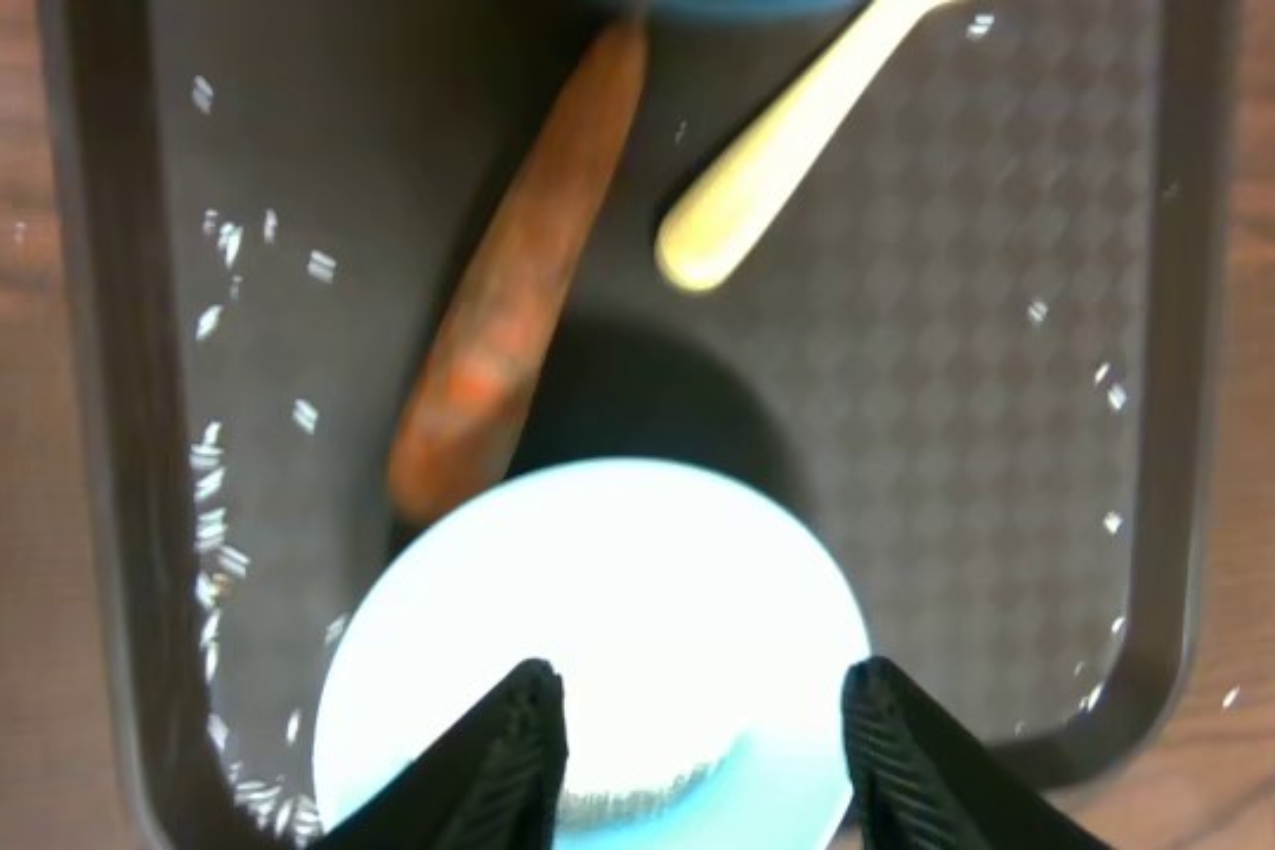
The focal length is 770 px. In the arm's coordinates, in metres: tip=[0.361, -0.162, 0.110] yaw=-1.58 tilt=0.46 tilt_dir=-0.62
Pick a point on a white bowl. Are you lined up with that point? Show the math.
White bowl: pixel (622, 567)
Where the gripper would land: (583, 527)
Gap right in the picture ~ 0.010 m
Gap up in the picture ~ -0.013 m
Picture right, in the arm's axes = (cos(yaw), sin(yaw)) = (cos(-1.58), sin(-1.58)) = (-0.009, -1.000)
Picture up, in the arm's axes = (-sin(yaw), cos(yaw)) = (1.000, -0.009)
Move = gap right * picture right + gap up * picture up = 0.010 * (-0.009, -1.000) + (-0.013) * (1.000, -0.009) = (-0.013, -0.010) m
New position = tip + move = (0.361, -0.162) + (-0.013, -0.010) = (0.348, -0.172) m
Distance to move = sqrt((-0.013)**2 + (-0.010)**2) = 0.016 m
Lined up (within 0.02 m)? 0.016 < 0.02, so yes
